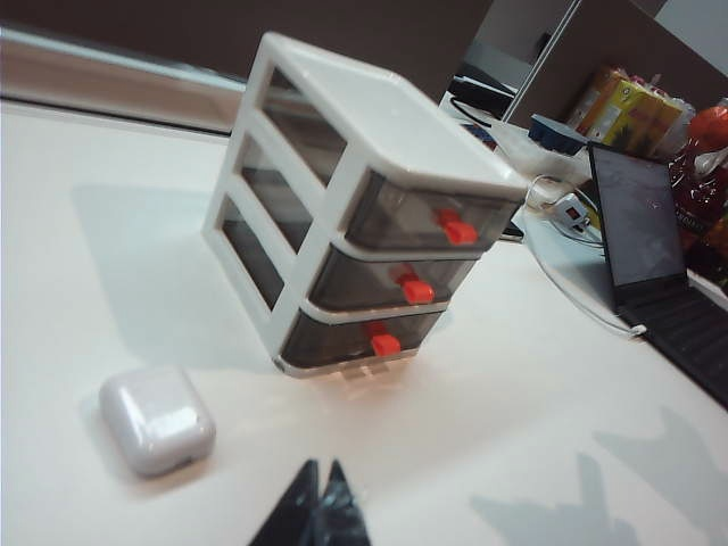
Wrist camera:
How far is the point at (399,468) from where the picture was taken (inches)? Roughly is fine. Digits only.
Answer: 12
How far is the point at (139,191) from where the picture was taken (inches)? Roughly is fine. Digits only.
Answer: 17
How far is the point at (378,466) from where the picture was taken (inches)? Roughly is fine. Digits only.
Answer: 12
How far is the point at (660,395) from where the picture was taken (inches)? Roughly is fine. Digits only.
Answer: 21
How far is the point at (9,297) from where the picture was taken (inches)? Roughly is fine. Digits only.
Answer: 11
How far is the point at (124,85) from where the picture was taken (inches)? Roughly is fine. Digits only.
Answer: 22
